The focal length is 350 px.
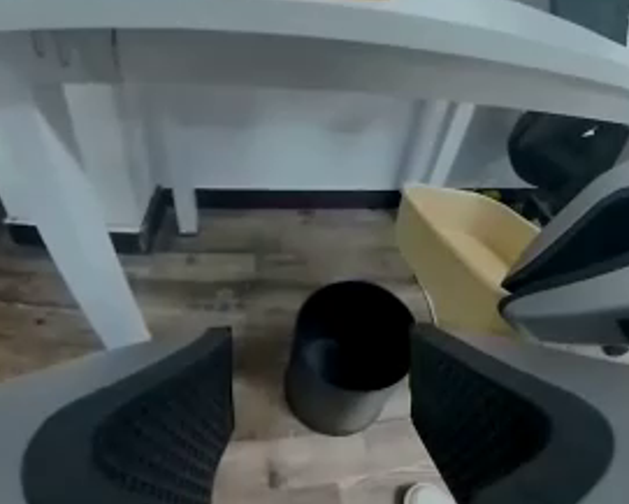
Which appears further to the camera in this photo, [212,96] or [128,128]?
[212,96]

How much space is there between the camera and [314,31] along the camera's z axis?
18.2 cm

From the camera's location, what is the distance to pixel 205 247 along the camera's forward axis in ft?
3.381

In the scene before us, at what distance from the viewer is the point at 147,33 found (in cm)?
20.0

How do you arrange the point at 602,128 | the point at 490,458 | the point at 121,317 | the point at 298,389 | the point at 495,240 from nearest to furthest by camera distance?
the point at 490,458 < the point at 495,240 < the point at 121,317 < the point at 298,389 < the point at 602,128

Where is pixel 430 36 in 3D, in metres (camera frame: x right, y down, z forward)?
(0.077, -0.137, 0.191)

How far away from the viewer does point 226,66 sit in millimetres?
224

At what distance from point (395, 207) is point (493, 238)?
3.115 ft

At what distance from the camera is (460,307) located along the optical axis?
21.2 cm

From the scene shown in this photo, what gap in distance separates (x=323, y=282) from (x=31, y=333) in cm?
77.0

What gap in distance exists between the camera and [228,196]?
1.100 meters

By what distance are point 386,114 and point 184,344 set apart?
0.994 metres

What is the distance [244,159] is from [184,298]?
430 mm

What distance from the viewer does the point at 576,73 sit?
0.218 metres

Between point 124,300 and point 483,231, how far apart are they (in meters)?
0.468

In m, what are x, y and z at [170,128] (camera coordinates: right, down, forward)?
(-0.357, -0.287, 0.783)

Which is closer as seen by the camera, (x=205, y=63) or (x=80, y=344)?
(x=205, y=63)

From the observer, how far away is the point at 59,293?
842mm

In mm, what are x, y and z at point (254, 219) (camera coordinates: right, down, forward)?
(-195, -101, 1129)

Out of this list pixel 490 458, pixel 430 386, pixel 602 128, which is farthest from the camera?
pixel 602 128

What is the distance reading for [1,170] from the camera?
0.728m

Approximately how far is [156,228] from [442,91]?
96.6cm

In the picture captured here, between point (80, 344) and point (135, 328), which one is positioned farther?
point (80, 344)
